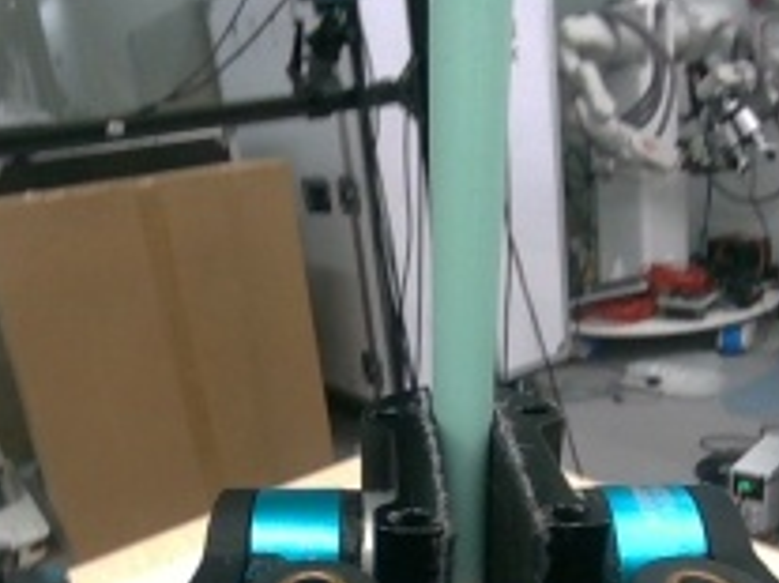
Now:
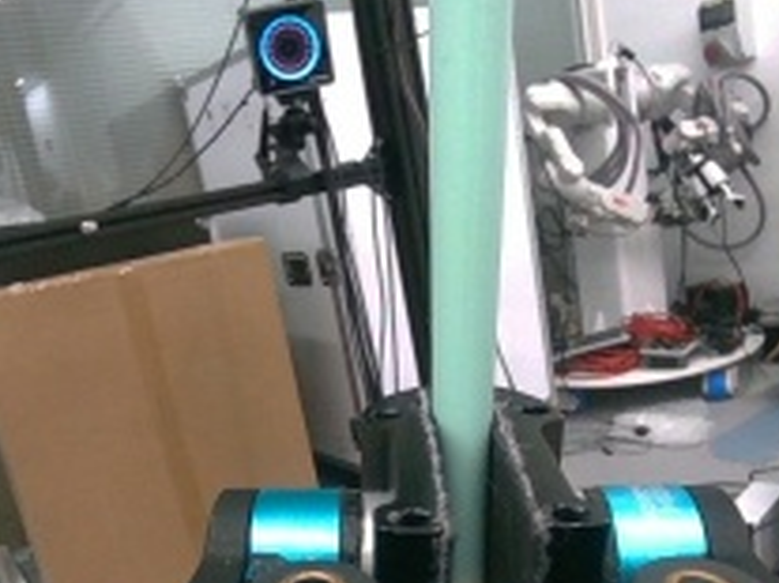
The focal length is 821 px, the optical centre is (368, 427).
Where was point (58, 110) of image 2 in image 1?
[71, 22]
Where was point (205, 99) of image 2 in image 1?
[233, 11]
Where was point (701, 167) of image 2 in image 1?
[735, 114]
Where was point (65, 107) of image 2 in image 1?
[80, 17]
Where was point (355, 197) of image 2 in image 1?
[388, 118]
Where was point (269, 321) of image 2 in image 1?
[287, 249]
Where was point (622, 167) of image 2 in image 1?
[654, 109]
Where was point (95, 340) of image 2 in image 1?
[110, 254]
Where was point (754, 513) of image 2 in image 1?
[765, 467]
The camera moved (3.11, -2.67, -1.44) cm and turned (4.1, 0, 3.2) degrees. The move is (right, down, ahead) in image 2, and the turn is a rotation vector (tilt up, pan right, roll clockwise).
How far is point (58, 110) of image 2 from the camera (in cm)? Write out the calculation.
In image 1: (71, 22)
Lens distortion: small
Corrected for the turn = (71, 22) rotated by (-4.1, 0, -3.2) degrees = (60, 109)
Disparity in x = 60 - 58 = 2 px, too small to triangulate
Depth by eye ≈ 273.3 cm
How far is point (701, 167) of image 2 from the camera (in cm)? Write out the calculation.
In image 1: (735, 114)
Lens distortion: small
Corrected for the turn = (735, 114) rotated by (-4.1, 0, -3.2) degrees = (710, 160)
Disparity in x = 710 - 701 = 9 px, too small to triangulate
Depth by eye ≈ 320.4 cm
